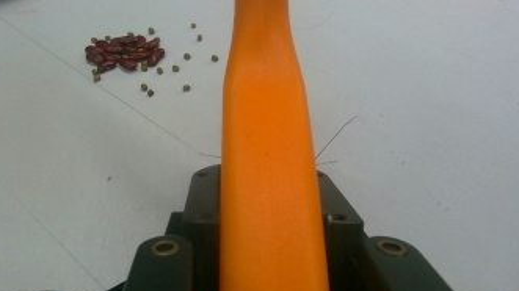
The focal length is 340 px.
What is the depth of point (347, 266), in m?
0.078
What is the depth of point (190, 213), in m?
0.083
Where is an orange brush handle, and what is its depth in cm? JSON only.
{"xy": [275, 282], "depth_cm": 7.0}
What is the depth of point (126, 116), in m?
0.232
